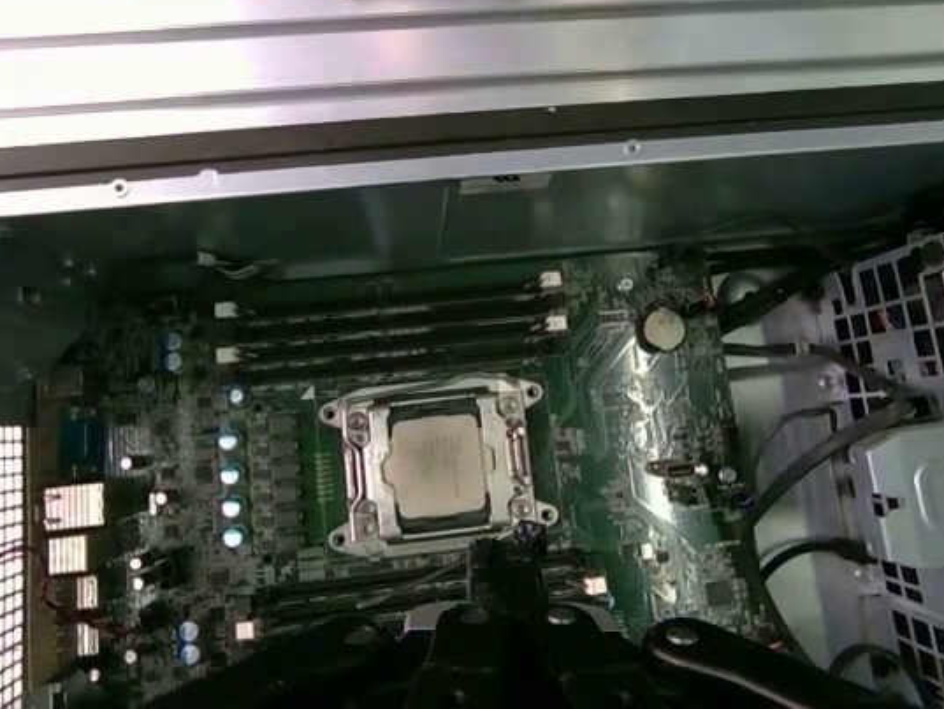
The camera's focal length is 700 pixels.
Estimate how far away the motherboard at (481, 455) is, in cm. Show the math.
True span: about 30.2 cm
Endpoints: (46, 505), (733, 427)
Apparent span = sqrt((733 - 46)^2 + (505 - 427)^2) = 691 px
Depth = focal length * true span / apparent span = 700 * 30.2 / 691 = 30.6 cm
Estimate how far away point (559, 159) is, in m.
0.192
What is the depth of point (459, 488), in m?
0.312
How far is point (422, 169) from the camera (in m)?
0.188
